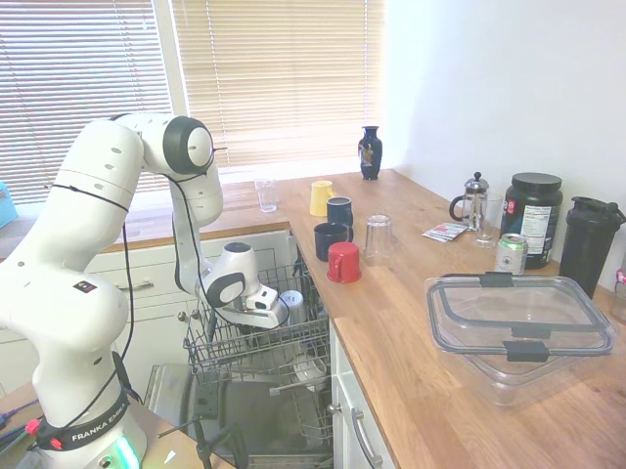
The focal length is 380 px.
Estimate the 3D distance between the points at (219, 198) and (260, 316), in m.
0.393
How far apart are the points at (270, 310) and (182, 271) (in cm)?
25.2
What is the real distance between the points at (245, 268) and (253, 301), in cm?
10.3
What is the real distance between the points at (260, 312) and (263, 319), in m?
0.022
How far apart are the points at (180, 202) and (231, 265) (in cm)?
20.6
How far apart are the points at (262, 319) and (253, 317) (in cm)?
2.6
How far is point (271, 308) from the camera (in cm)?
104.0
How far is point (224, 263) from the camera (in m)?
0.948
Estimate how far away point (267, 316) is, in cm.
106.0
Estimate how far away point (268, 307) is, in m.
1.022
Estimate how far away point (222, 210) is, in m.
0.836
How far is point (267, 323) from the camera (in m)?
1.069
